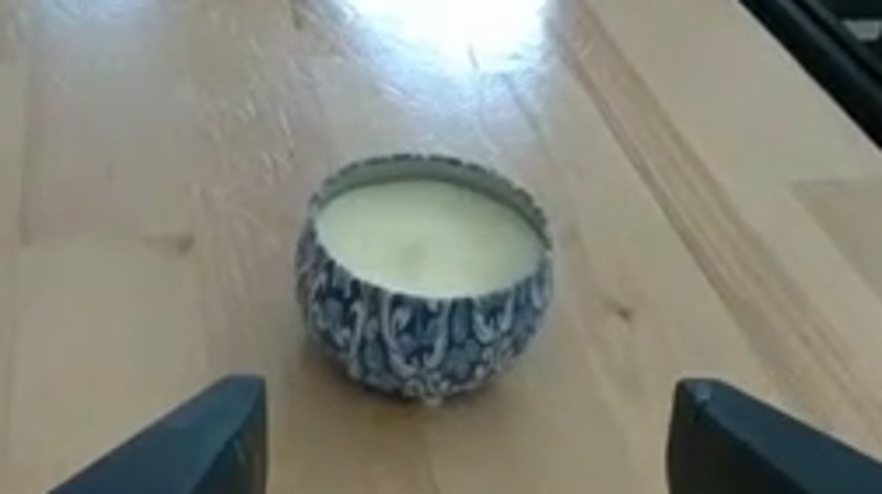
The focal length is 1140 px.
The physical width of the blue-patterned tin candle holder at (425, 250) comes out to 0.058 m.
